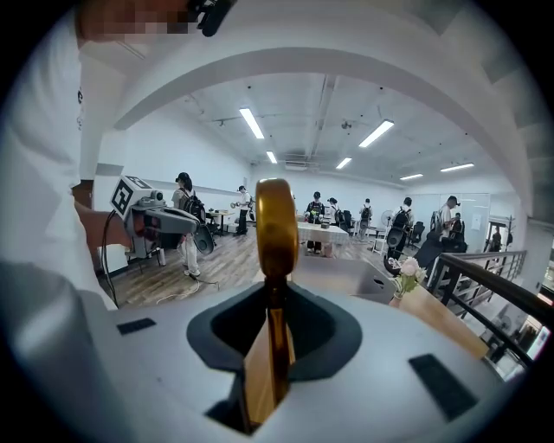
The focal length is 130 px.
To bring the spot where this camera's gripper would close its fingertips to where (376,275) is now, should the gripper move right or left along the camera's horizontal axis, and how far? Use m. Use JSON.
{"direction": "right", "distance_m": 0.427}

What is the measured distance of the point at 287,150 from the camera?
483.2 cm

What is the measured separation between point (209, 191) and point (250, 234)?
1.93 m

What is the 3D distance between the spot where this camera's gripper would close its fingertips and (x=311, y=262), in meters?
0.53

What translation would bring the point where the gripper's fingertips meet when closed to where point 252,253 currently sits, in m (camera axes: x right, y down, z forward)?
(-0.541, 0.739, 2.791)

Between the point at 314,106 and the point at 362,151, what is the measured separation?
123.20 inches

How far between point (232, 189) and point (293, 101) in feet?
11.66

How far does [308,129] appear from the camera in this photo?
10.664ft

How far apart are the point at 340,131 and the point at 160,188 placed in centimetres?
487.5

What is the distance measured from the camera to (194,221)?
0.740 feet

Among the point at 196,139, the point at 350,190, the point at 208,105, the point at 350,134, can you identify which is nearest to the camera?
the point at 208,105

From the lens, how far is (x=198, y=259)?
2305mm

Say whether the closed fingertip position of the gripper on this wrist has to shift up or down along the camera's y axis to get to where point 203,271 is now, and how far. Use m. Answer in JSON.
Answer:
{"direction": "down", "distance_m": 0.820}

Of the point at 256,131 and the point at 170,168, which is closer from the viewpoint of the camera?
the point at 170,168

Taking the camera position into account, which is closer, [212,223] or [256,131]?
[256,131]

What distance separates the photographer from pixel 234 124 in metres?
2.97

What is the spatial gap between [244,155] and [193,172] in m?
2.77

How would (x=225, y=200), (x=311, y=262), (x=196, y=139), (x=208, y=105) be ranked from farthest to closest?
(x=225, y=200)
(x=196, y=139)
(x=208, y=105)
(x=311, y=262)

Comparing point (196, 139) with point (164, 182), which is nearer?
point (164, 182)

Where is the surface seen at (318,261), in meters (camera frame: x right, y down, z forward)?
(0.193, 0.197, 0.573)

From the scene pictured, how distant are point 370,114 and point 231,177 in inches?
183.94

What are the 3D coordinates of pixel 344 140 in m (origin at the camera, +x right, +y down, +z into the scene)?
(2.346, -2.696, 3.774)

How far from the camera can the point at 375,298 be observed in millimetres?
302

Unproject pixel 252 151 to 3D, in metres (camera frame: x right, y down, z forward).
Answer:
(-0.965, -2.718, 4.873)

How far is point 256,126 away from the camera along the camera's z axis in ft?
7.96

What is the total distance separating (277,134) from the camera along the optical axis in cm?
369.3

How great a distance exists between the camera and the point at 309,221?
3.04 metres
